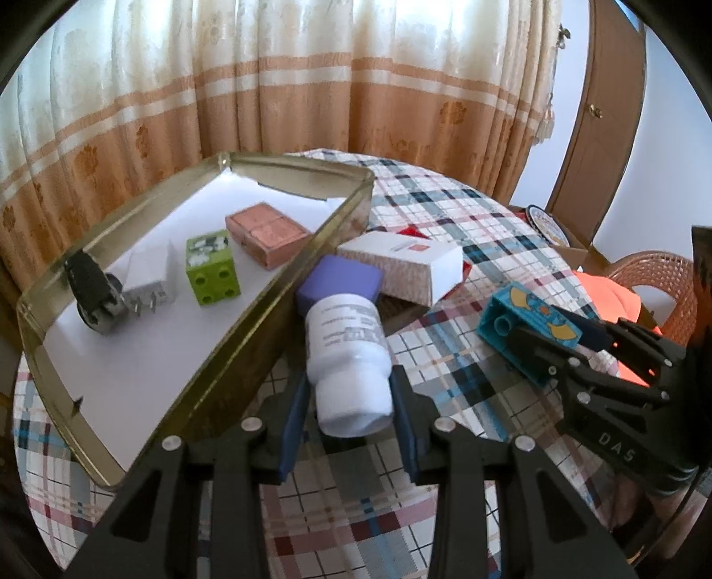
### Which side edge of the image does the smooth white plug adapter manage to be nearer to than the white bottle seen at (349, 364), right or left?
left

### In a copy of this image mirrored top-to-bottom, is the smooth white plug adapter to the right or left of the white bottle seen at (349, 364)?
left

### Would taping a card over the left half of the image leave the blue patterned box seen at (512, 306) mostly uncovered?
yes

